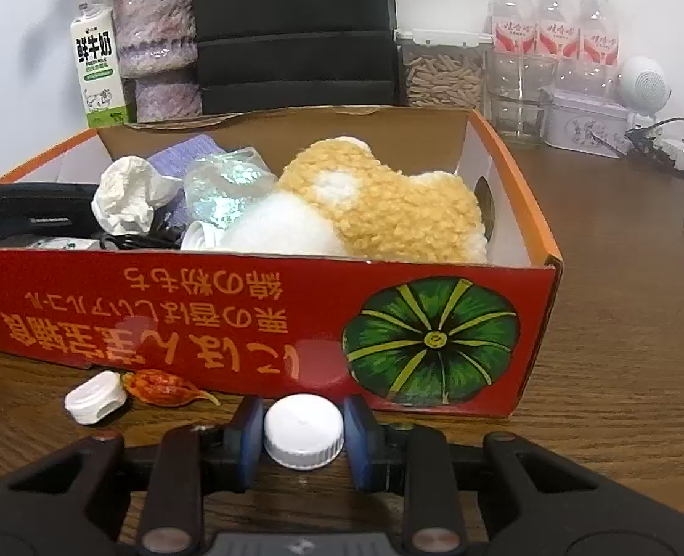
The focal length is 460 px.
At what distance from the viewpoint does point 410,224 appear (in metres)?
0.192

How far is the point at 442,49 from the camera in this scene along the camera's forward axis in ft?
1.610

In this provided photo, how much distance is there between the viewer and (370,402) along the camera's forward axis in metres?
0.174

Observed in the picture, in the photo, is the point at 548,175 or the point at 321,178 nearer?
the point at 321,178

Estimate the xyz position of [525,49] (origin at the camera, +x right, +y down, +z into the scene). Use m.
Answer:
(0.241, -0.295, 0.507)

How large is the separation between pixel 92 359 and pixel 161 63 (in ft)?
1.660

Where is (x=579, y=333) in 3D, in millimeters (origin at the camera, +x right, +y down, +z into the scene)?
(125, 28, 216)

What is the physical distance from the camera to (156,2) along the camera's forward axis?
50.0cm

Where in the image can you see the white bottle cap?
(304, 432)

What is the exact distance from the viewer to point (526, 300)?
0.451ft

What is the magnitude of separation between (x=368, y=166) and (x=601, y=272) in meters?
0.173

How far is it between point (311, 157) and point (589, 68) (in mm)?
512

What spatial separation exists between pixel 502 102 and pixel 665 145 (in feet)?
0.796

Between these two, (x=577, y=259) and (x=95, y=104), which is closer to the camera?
(x=577, y=259)

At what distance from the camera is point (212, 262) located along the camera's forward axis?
0.479ft

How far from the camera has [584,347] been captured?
0.207m

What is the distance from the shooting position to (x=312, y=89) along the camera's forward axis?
0.542 metres

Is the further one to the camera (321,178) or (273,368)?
(321,178)
